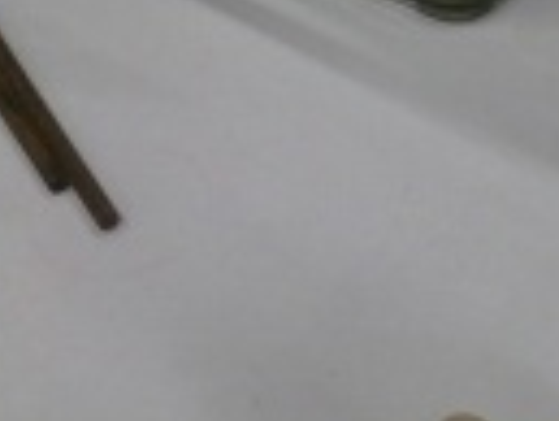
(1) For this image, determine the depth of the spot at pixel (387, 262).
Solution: 18.1 cm
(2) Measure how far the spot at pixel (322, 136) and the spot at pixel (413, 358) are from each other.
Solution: 6.1 cm
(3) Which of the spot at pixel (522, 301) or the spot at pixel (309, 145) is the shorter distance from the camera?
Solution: The spot at pixel (522, 301)
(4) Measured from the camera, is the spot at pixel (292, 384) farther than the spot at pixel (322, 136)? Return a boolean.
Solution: False
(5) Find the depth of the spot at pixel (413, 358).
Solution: 16.5 cm
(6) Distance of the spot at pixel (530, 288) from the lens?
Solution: 17.5 cm
